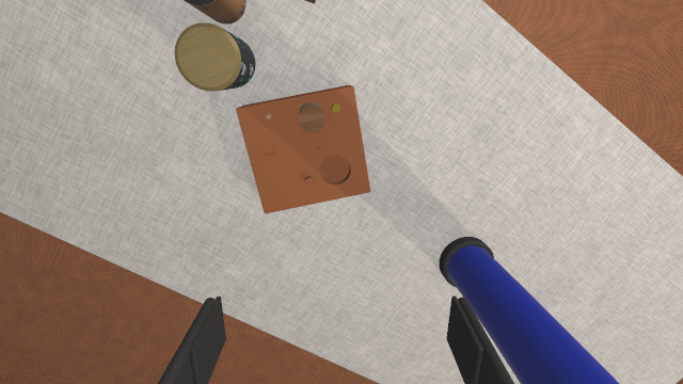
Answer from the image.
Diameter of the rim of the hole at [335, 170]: 4.2 cm
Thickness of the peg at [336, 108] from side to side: 1.0 cm
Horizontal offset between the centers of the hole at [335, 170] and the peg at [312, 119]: 7.9 cm
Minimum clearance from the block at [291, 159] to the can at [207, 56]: 2.4 cm
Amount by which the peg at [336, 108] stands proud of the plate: 1.1 cm
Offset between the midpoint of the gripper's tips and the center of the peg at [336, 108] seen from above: 4.9 cm
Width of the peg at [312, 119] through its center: 3.1 cm
